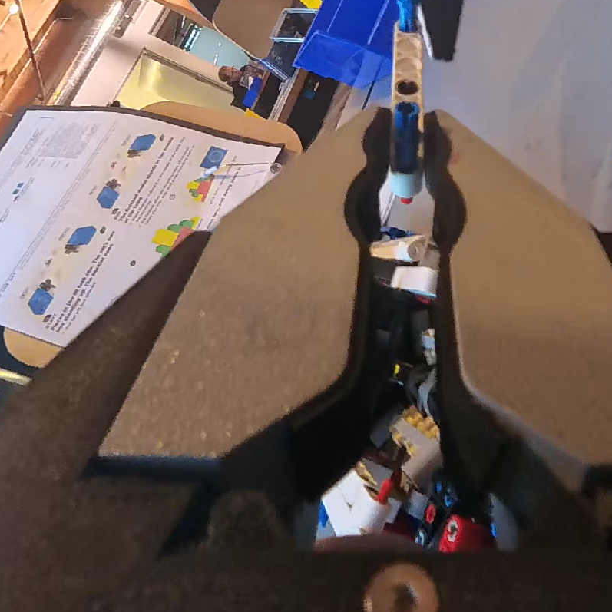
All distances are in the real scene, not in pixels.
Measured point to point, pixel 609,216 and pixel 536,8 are 19.8 cm apart.
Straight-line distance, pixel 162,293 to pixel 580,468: 5.7 cm.
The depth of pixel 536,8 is 32.6 cm.
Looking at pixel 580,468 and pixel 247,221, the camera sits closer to pixel 580,468.
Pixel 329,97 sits 232.5 cm from the camera.
